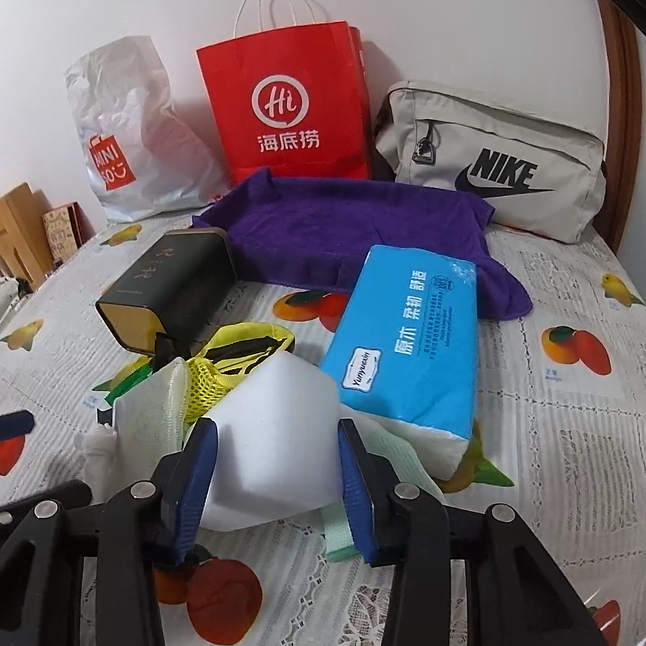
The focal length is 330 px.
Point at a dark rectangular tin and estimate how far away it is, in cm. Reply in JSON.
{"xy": [171, 294], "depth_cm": 25.1}
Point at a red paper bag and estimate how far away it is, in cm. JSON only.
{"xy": [285, 99], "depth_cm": 38.2}
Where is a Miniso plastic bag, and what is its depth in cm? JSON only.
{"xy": [139, 142], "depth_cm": 40.1}
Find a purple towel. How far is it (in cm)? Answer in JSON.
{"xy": [344, 234], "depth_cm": 37.1}
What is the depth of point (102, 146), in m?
0.408
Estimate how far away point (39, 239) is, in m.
0.805
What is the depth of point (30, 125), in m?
0.602
